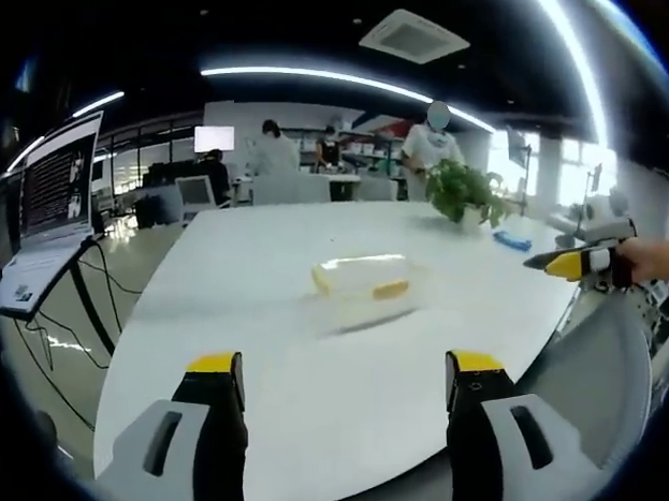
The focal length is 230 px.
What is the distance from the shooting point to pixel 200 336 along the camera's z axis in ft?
0.934

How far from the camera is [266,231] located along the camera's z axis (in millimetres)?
769

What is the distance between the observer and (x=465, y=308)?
37.3cm

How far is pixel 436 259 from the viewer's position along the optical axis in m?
0.592

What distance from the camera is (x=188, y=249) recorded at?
0.589 m

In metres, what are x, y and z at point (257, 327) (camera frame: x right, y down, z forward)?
(-0.119, 0.118, 0.321)

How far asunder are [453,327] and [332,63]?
3924 millimetres

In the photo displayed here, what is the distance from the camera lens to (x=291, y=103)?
164.47 inches

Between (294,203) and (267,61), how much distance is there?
10.075 ft

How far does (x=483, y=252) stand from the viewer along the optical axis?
0.647 metres

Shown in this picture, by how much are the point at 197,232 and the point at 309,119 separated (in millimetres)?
4663

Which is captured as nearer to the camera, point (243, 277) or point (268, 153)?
point (243, 277)

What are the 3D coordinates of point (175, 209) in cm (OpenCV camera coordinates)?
(-270.3, -67.8, 313.9)

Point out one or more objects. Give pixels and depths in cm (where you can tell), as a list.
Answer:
- stand (89, 306)
- large white oval table (316, 366): 26.1 cm

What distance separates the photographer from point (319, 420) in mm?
189

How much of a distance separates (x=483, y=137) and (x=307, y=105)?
4280 millimetres

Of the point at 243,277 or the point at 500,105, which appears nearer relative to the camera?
the point at 243,277

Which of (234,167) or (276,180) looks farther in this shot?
(234,167)
